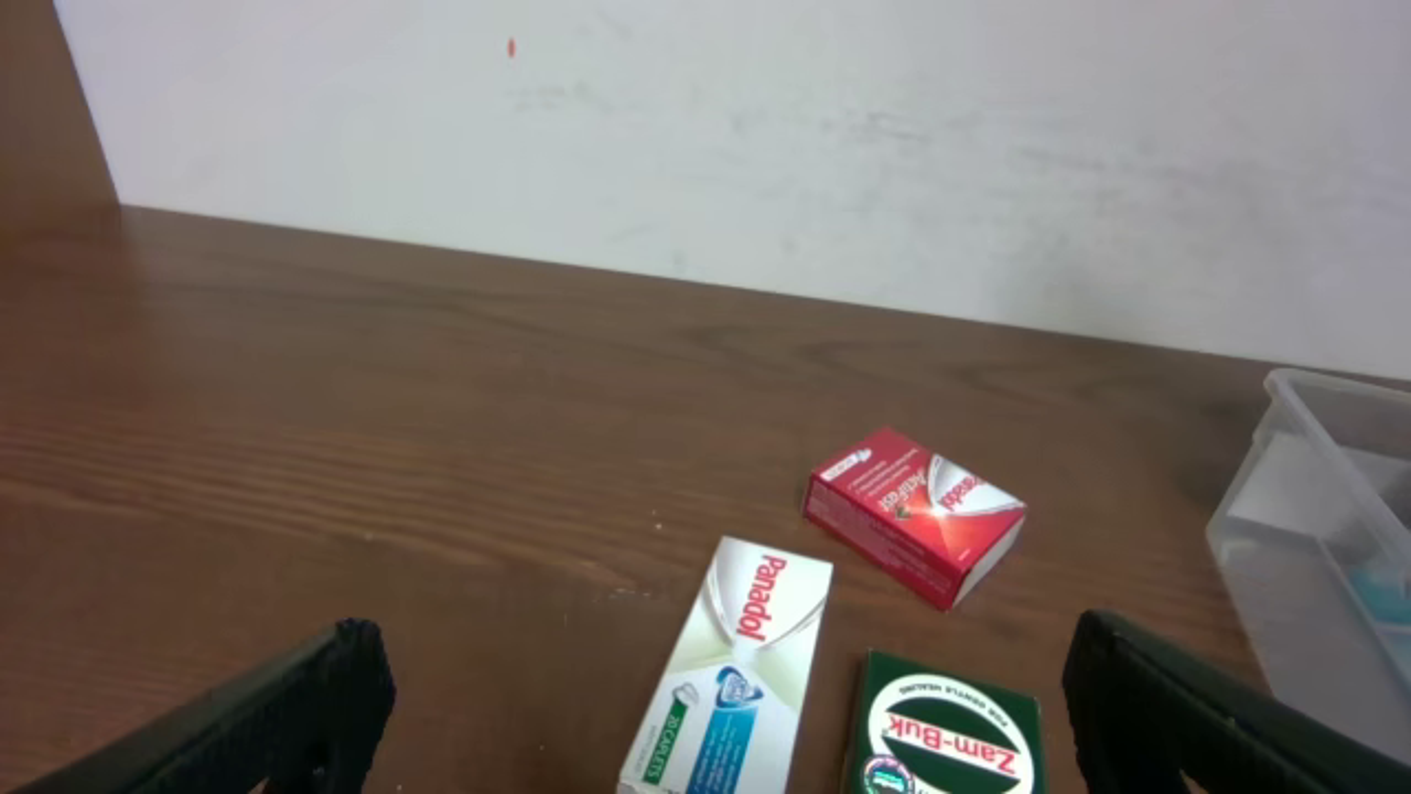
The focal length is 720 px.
Find the distance between the container at column 1310, row 539 and the red Panadol box at column 929, row 519.
[A] 0.222 metres [B] 0.109 metres [C] 0.076 metres [D] 0.155 metres
D
How far should the jaws open to grab the red Panadol box at column 929, row 519?
[A] 0.042 metres [B] 0.020 metres [C] 0.088 metres
C
